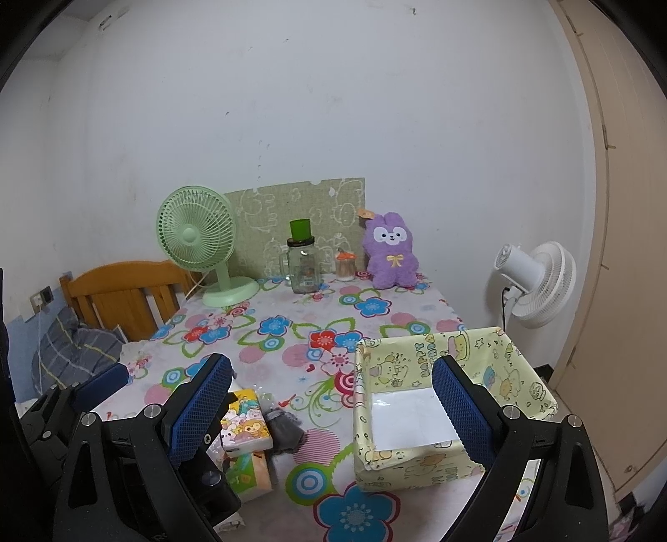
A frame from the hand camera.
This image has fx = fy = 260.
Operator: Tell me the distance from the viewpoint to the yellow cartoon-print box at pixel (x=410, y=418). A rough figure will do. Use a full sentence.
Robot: The yellow cartoon-print box at pixel (x=410, y=418) has a depth from the camera of 28 centimetres.
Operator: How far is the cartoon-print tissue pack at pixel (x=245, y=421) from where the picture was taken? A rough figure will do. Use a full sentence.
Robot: The range from the camera to the cartoon-print tissue pack at pixel (x=245, y=421) is 23 centimetres.
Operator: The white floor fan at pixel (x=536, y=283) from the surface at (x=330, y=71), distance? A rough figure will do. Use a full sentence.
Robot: A string stretched from the white floor fan at pixel (x=536, y=283) to the surface at (x=330, y=71) would measure 88 centimetres.
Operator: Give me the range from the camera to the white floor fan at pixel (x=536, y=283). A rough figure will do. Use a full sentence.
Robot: The distance between the camera and the white floor fan at pixel (x=536, y=283) comes out to 59 centimetres.
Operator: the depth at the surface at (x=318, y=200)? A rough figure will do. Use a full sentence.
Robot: In this image, the depth of the surface at (x=318, y=200) is roughly 72 centimetres.
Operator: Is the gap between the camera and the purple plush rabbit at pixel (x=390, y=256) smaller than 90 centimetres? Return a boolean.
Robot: True
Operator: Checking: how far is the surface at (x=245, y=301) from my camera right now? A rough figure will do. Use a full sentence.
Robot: The scene depth at the surface at (x=245, y=301) is 66 centimetres.
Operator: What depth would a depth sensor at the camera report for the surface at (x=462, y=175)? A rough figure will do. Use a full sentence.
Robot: Looking through the camera, the surface at (x=462, y=175) is about 67 centimetres away.
